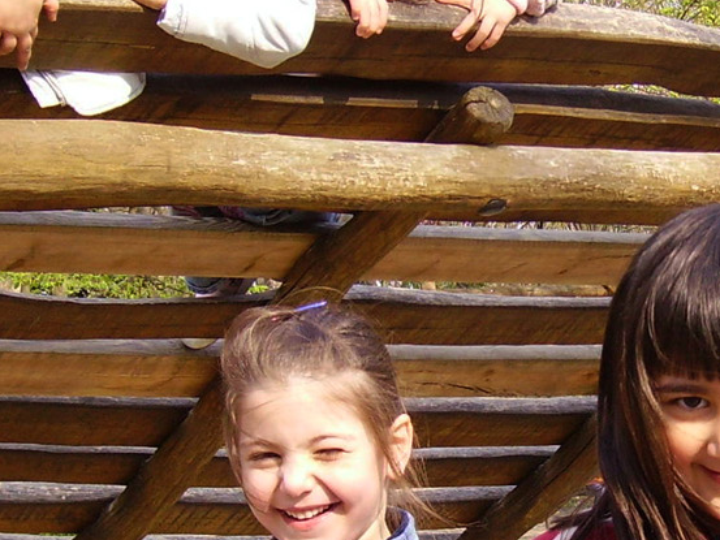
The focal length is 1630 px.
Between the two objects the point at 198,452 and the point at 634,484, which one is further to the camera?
the point at 198,452

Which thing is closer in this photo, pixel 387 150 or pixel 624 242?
pixel 387 150

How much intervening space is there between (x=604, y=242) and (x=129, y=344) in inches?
47.5

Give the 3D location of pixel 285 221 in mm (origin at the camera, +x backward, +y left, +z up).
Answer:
(-3745, 165, 109)

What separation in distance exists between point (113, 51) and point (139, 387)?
1236mm

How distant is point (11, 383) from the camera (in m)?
4.09

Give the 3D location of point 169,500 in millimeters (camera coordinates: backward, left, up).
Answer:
(-4521, 509, -625)

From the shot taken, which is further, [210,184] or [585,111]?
[585,111]

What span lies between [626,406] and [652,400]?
0.04 metres

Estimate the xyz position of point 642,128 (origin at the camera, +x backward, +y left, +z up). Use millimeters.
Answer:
(-3849, -672, 340)

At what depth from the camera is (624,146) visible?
392cm

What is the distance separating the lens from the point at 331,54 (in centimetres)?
329

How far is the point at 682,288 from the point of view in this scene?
5.38ft

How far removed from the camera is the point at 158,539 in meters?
5.32

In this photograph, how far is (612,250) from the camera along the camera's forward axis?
13.8 ft

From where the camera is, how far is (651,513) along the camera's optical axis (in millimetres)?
1673

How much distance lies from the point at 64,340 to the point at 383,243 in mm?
895

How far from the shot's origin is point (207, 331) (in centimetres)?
402

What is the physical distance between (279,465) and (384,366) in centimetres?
23

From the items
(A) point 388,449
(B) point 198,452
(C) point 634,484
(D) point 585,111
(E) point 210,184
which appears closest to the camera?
(C) point 634,484

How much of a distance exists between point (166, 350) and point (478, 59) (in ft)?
3.84

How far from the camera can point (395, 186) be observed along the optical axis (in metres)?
3.27

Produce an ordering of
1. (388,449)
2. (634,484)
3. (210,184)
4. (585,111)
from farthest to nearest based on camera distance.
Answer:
1. (585,111)
2. (210,184)
3. (388,449)
4. (634,484)
